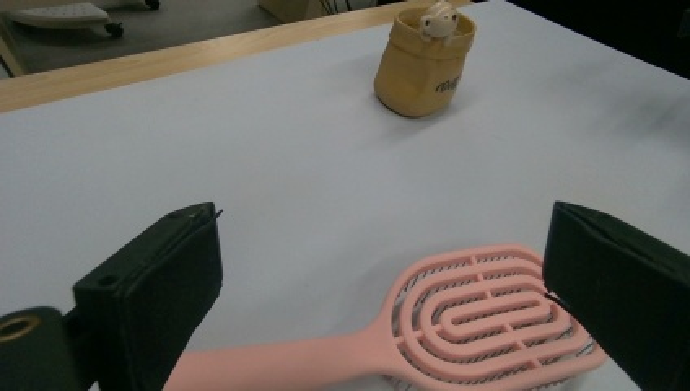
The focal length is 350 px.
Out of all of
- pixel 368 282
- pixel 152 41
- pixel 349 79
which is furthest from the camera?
pixel 152 41

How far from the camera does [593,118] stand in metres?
0.382

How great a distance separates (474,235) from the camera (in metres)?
0.251

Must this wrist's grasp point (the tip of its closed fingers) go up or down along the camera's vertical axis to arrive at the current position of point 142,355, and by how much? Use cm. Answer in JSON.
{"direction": "down", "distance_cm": 2.0}

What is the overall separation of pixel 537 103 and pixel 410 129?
168mm

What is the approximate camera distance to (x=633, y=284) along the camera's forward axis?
6.7 cm

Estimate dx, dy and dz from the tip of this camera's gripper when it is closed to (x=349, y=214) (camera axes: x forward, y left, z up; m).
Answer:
(0.138, 0.007, -0.006)

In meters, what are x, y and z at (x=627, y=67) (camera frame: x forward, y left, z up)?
(0.484, -0.390, 0.177)

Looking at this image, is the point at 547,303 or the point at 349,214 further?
the point at 349,214

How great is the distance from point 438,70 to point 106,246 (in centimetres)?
28.2

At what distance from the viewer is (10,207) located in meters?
0.223

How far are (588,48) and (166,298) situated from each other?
2.111 feet

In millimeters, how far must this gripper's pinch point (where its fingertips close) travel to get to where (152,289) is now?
68

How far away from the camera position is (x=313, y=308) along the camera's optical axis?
201mm

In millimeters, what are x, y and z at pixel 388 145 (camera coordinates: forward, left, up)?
(309, -37, 44)

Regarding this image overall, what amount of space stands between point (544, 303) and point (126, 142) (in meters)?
0.307

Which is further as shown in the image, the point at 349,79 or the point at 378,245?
the point at 349,79

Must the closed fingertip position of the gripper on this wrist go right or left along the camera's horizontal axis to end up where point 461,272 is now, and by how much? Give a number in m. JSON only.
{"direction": "right", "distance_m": 0.052}

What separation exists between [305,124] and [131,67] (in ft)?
0.728

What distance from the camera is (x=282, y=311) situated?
198 mm

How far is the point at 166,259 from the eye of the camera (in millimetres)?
67

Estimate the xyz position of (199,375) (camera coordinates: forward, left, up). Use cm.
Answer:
(15.0, 6.3, -7.7)

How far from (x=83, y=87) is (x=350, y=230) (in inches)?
12.39

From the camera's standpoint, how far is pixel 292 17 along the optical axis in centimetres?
179.0

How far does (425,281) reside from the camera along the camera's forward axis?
7.28 inches

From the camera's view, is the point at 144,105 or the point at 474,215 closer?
the point at 474,215

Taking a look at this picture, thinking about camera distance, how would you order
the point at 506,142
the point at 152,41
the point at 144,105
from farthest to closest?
the point at 152,41 > the point at 506,142 > the point at 144,105
